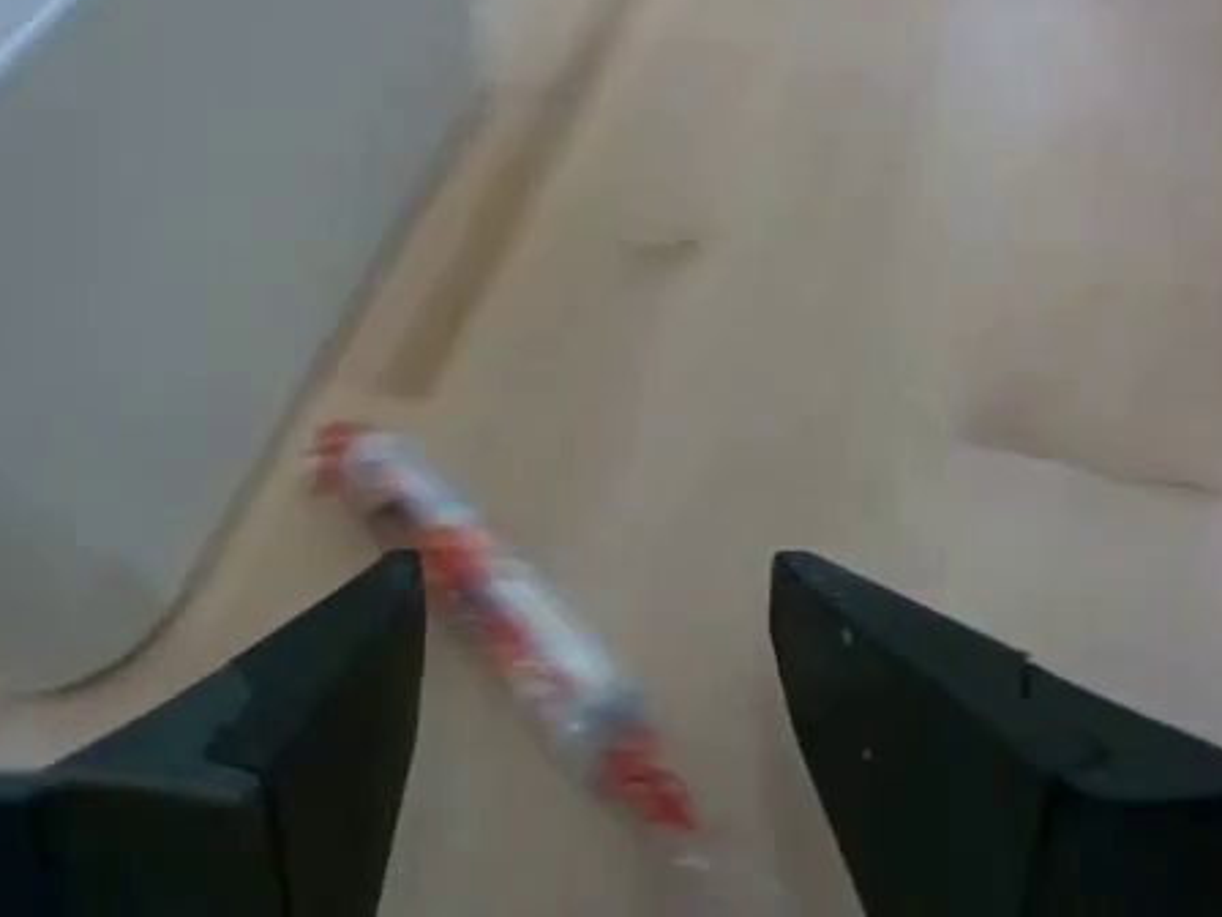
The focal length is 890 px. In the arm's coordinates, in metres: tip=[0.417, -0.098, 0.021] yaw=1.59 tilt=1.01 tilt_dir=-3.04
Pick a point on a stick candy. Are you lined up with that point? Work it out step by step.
Stick candy: pixel (500, 615)
Where the gripper would land, going straight down: (613, 663)
Offset right in the image ≈ -0.016 m
Offset up in the image ≈ 0.005 m
Image right, in the arm's axes = (cos(yaw), sin(yaw)) = (cos(1.59), sin(1.59)) = (-0.019, 1.000)
Image up, in the arm's axes = (-sin(yaw), cos(yaw)) = (-1.000, -0.019)
Move = offset right × image right + offset up × image up = -0.016 × (-0.019, 1.000) + 0.005 × (-1.000, -0.019) = (-0.005, -0.016) m
New position = tip + move = (0.417, -0.098) + (-0.005, -0.016) = (0.412, -0.114) m
Distance to move = √((-0.005)² + (-0.016)²) = 0.017 m
Lined up (within 0.02 m)? 0.017 < 0.02, so yes
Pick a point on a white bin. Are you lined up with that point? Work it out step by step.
White bin: pixel (50, 260)
Where the gripper would land, going straight down: (613, 663)
Offset right in the image ≈ -0.062 m
Offset up in the image ≈ 0.029 m
Image right, in the arm's axes = (cos(yaw), sin(yaw)) = (cos(1.59), sin(1.59)) = (-0.019, 1.000)
Image up, in the arm's axes = (-sin(yaw), cos(yaw)) = (-1.000, -0.019)
Move = offset right × image right + offset up × image up = -0.062 × (-0.019, 1.000) + 0.029 × (-1.000, -0.019) = (-0.028, -0.063) m
New position = tip + move = (0.417, -0.098) + (-0.028, -0.063) = (0.389, -0.161) m
Distance to move = √((-0.028)² + (-0.063)²) = 0.069 m
Lined up (within 0.02 m)? 0.069 ≥ 0.02, so no
